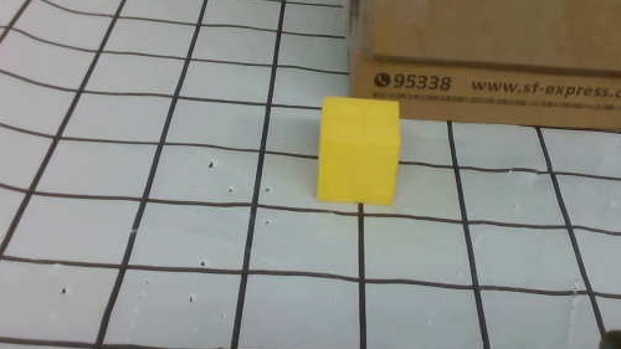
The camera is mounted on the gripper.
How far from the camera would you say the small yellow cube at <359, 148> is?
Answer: About 32.8 centimetres.
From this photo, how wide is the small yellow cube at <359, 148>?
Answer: 3.6 centimetres wide.
